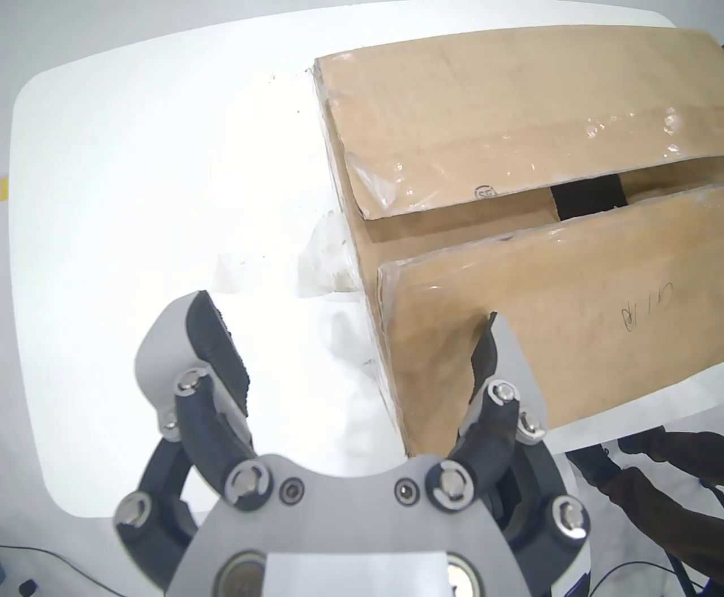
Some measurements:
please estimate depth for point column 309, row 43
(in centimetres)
31.6

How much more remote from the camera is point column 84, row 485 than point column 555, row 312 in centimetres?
17.4

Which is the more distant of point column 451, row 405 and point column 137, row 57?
point column 137, row 57

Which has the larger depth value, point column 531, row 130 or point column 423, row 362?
point column 531, row 130

